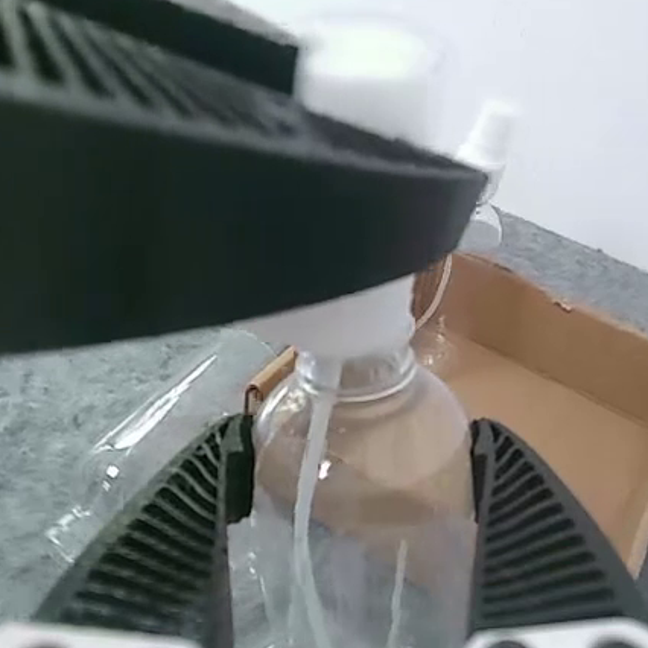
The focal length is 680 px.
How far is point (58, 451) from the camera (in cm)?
30.0
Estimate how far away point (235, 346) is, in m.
0.370
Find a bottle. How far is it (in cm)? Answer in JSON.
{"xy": [364, 528], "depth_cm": 12.0}
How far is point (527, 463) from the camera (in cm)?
11.3
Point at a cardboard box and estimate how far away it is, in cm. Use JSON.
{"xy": [600, 396], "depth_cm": 38.0}
